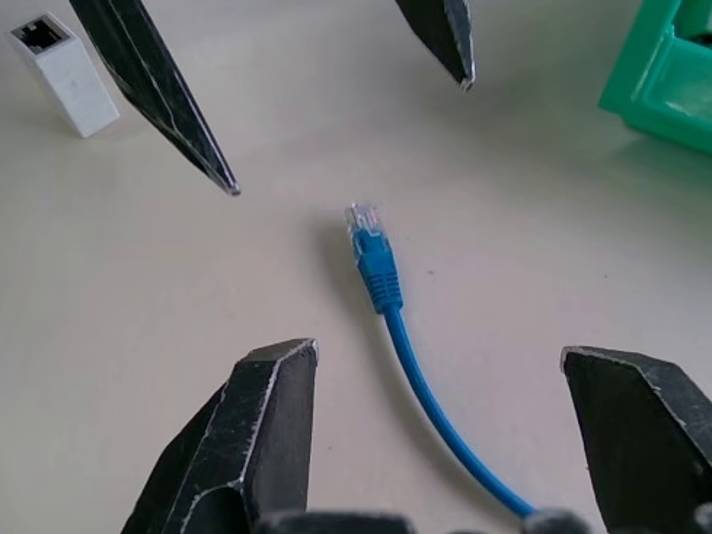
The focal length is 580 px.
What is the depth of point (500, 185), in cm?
21.6
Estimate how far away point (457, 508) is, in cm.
17.1
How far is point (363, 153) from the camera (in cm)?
21.9
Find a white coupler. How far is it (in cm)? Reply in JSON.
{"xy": [64, 72], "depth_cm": 21.3}
